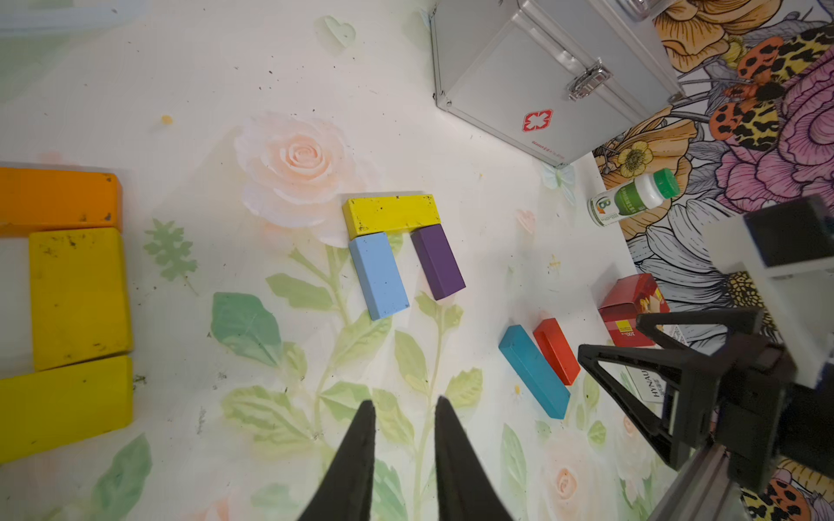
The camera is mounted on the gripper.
The breadth of the light blue block at (380, 281) is about 1.2 inches.
The maximum extent of the light blue block at (380, 281) is roughly 2.4 inches.
